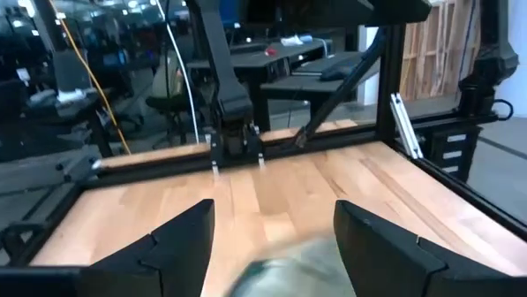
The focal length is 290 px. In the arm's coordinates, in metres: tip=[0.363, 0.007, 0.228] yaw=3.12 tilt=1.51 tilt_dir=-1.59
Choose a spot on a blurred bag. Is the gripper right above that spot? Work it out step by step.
Blurred bag: pixel (293, 278)
Spot straight below the gripper: below the image
Gap right in the image ≈ 0.021 m
Gap up in the image ≈ 0.188 m
Image right, in the arm's axes = (cos(yaw), sin(yaw)) = (cos(3.12), sin(3.12)) = (-1.000, 0.022)
Image up, in the arm's axes = (-sin(yaw), cos(yaw)) = (-0.022, -1.000)
Move = gap right * image right + gap up * image up = 0.021 * (-1.000, 0.022) + 0.188 * (-0.022, -1.000) = (-0.025, -0.188) m
Goal = tip + move = (0.363, 0.007) + (-0.025, -0.188) = (0.338, -0.181) m
Length of the move = sqrt((-0.025)^2 + (-0.188)^2) = 0.190 m
Lined up (within 0.02 m)? 0.190 >= 0.02, so no
